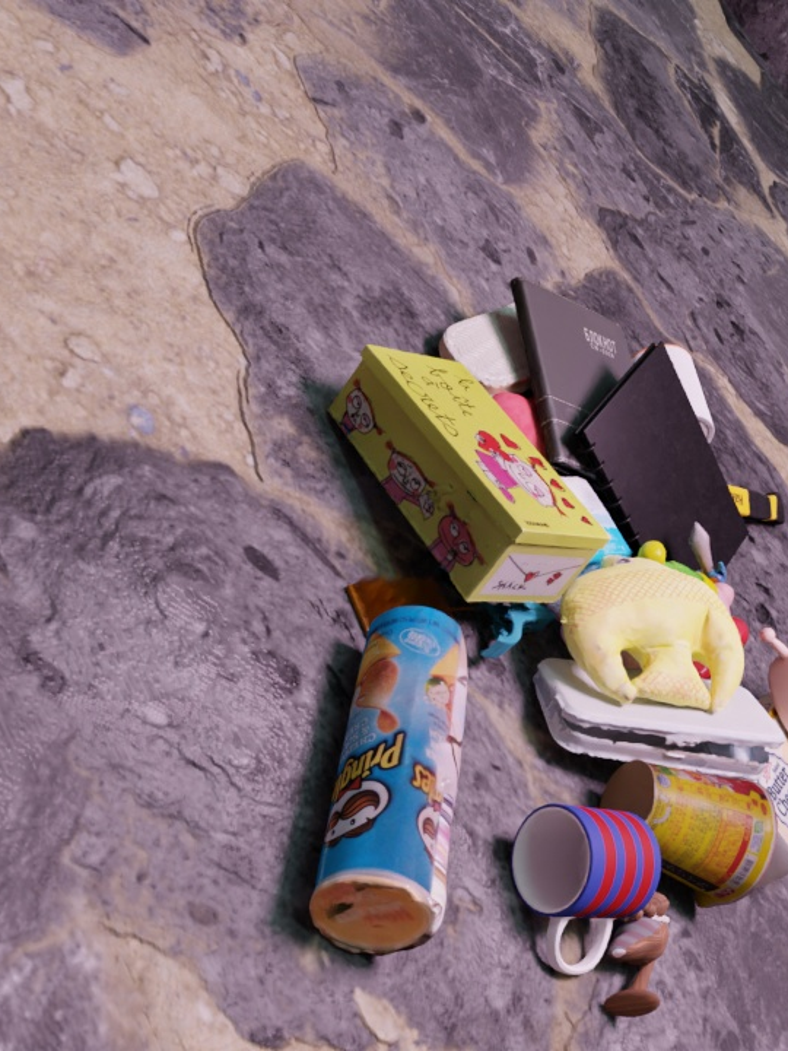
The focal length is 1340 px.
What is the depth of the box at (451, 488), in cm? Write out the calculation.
Edges: (360, 353), (559, 597)
True span: about 24.8 cm
Span in the image = sqrt((559 - 360)^2 + (597 - 353)^2) = 315 px
Depth = focal length * true span / span in the image = 1340 * 24.8 / 315 = 105.5 cm
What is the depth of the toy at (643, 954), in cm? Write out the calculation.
Edges: (656, 894), (638, 1016)
True span: about 8.8 cm
Span in the image = sqrt((656 - 638)^2 + (1016 - 894)^2) = 123 px
Depth = focal length * true span / span in the image = 1340 * 8.8 / 123 = 95.9 cm
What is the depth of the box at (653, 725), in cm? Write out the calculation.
Edges: (537, 698), (786, 738)
True span: about 20.5 cm
Span in the image = sqrt((786 - 537)^2 + (738 - 698)^2) = 252 px
Depth = focal length * true span / span in the image = 1340 * 20.5 / 252 = 109.0 cm
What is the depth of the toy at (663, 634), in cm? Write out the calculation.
Edges: (562, 634), (740, 635)
True span: about 14.5 cm
Span in the image = sqrt((740 - 562)^2 + (635 - 634)^2) = 178 px
Depth = focal length * true span / span in the image = 1340 * 14.5 / 178 = 109.2 cm
